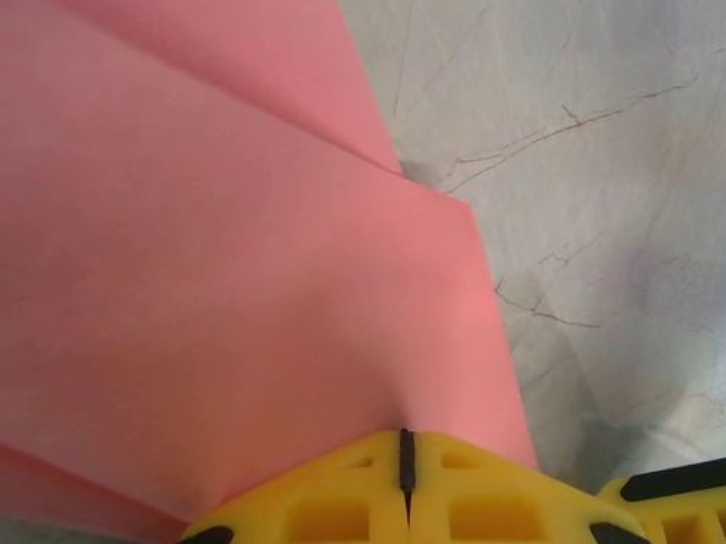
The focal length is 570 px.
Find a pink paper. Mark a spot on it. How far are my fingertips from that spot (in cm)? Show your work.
Where the fingertips would meet: pixel (408, 464), depth ≈ 9.3 cm
Pink paper: pixel (198, 297), depth ≈ 6.5 cm
Forward = object depth − fingertip depth = 6.5 − 9.3 = -2.8 cm
Right of the fingertips ≈ -2.4 cm
Down from the fingertips ≈ -3.0 cm
Straight-line distance = √(forward² + right² + down²) = √((-2.8)² + (-2.4)² + (-3.0)²) = 4.8 cm
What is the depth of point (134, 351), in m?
0.06
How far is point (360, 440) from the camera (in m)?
0.09
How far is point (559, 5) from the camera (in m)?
0.11
